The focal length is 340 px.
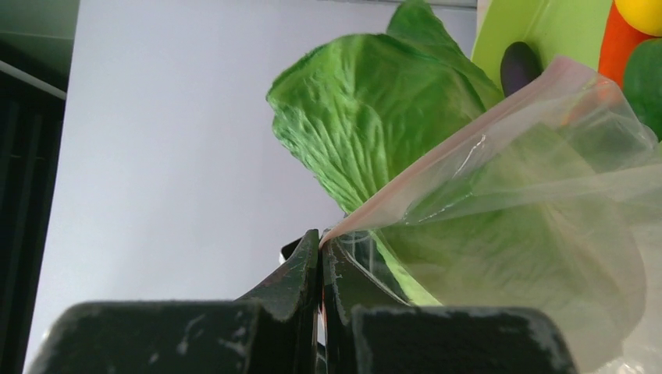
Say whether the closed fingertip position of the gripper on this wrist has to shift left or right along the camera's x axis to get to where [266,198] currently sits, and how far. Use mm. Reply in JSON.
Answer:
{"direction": "left", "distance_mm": 139}

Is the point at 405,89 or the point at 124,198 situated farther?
the point at 124,198

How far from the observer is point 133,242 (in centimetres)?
74.3

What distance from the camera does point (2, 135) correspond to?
1786mm

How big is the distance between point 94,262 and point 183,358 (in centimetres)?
88.8

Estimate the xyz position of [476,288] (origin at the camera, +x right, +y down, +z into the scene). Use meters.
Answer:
(0.067, 0.046, 0.155)

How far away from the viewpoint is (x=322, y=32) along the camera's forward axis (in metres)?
0.783

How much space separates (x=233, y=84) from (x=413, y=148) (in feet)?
2.351

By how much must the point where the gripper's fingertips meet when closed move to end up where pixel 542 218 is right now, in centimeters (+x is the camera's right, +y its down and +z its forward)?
(10.6, -0.6, 1.3)

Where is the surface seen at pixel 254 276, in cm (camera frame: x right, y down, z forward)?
(-16.7, 19.0, 73.7)

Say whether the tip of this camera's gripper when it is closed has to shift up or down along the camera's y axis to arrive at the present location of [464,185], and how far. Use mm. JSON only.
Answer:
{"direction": "up", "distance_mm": 22}

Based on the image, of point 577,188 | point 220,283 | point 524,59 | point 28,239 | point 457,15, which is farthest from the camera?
point 28,239

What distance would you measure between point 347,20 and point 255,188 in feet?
1.462

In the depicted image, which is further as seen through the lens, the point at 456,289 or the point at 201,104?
the point at 201,104

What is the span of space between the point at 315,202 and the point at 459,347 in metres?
0.721

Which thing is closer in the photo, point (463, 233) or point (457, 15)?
point (463, 233)

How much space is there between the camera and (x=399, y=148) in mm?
141

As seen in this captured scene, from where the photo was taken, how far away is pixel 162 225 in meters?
0.746

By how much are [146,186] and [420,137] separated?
761 mm

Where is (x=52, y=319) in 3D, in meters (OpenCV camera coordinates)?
(-0.609, 0.284, 0.729)

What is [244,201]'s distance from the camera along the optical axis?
75.0 centimetres

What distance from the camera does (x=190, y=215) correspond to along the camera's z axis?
0.748m

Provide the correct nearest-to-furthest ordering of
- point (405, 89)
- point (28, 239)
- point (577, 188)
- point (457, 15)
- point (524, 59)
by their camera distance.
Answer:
point (405, 89) → point (577, 188) → point (524, 59) → point (457, 15) → point (28, 239)

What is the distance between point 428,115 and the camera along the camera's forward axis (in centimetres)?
14.1

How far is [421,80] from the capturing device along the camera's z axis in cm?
14.2

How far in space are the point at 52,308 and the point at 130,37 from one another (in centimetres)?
63.8

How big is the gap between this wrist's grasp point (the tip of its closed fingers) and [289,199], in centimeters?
60.8
